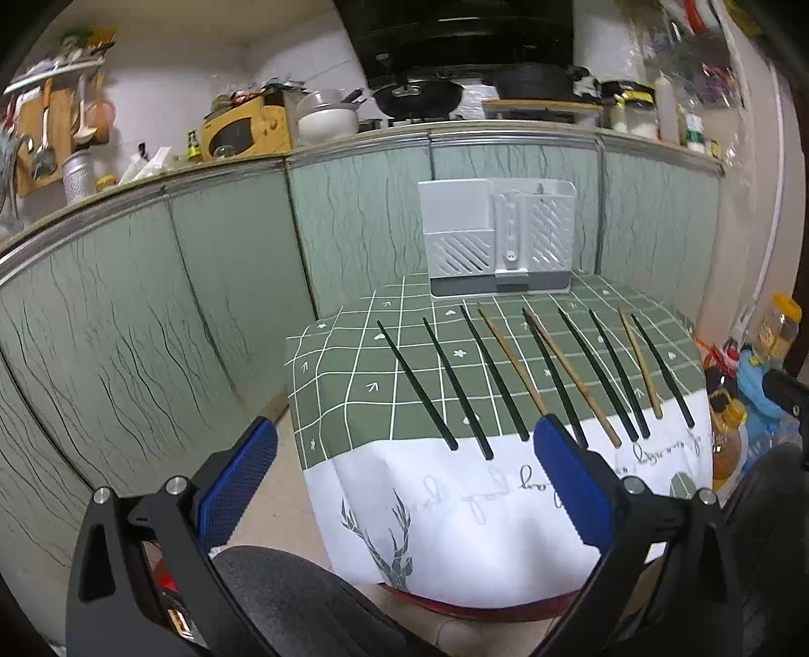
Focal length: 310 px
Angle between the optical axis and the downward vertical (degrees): 60
